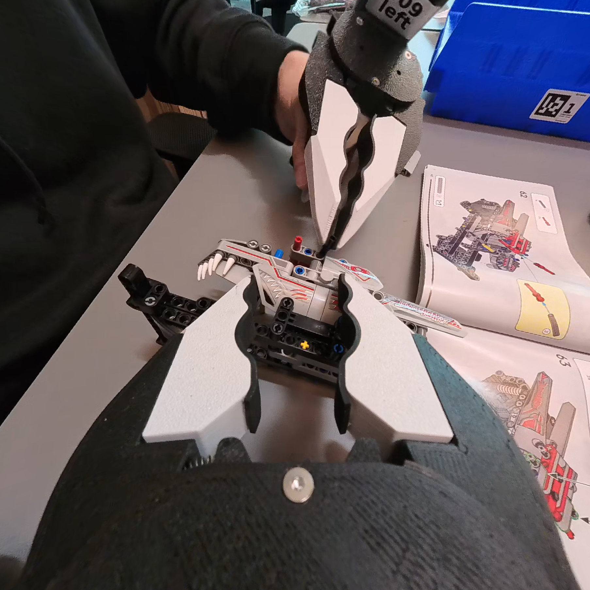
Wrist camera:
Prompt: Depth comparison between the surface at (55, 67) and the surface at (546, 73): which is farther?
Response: surface at (546, 73)

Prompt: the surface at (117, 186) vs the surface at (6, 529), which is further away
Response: surface at (117, 186)

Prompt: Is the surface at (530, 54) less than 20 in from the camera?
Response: Yep.

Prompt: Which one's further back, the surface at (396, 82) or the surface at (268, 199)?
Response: surface at (268, 199)

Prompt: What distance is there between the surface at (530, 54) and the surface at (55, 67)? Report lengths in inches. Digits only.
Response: 17.0

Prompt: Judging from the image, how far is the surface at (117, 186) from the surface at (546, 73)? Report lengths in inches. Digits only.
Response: 17.9

